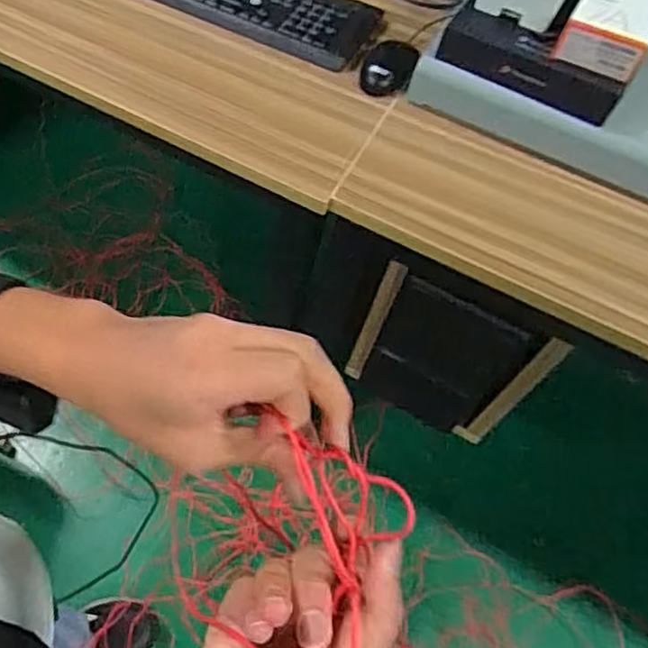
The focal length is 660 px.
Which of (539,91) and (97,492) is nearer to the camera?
(539,91)

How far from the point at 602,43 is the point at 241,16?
17.94 inches

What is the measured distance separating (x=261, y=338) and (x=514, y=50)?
2.129ft

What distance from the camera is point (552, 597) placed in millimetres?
1357

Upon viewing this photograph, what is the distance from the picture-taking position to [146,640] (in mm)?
1168

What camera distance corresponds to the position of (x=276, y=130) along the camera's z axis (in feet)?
2.717

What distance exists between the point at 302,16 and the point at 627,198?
18.61 inches

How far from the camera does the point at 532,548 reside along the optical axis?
143.1 cm

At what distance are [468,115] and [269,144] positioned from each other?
0.251 metres

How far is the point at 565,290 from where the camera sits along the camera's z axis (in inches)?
31.03

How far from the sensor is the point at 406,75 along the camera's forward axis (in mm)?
872

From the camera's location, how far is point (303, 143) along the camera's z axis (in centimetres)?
81.8

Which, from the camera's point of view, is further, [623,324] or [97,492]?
[97,492]

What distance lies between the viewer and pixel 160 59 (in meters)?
0.852

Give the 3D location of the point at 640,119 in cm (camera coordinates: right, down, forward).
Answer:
(34.2, -24.1, 80.5)

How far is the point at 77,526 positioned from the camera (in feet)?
4.341

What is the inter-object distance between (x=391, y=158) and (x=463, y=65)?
142 millimetres

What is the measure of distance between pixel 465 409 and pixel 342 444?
83.0 centimetres

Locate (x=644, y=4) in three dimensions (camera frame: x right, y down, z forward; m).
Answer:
(0.340, -0.358, 0.764)

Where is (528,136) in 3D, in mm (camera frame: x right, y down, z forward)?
(237, -238, 845)
